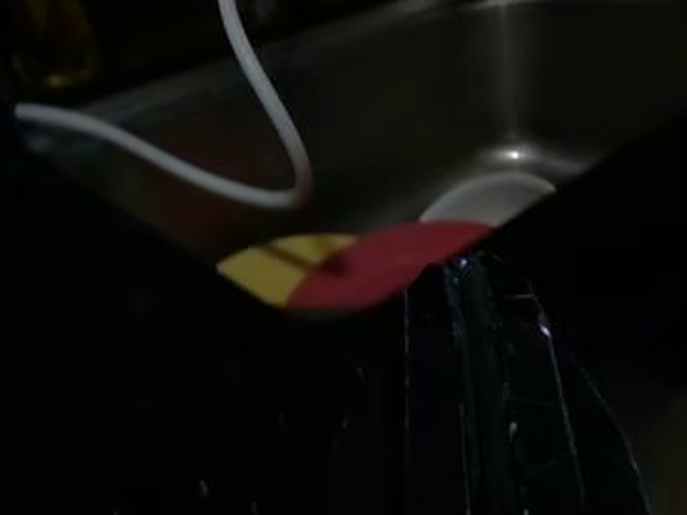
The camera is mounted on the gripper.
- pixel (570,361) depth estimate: 0.08 m
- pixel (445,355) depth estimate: 0.08 m
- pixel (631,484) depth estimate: 0.07 m
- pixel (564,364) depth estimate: 0.08 m
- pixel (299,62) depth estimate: 0.63 m
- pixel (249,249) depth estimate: 0.64 m
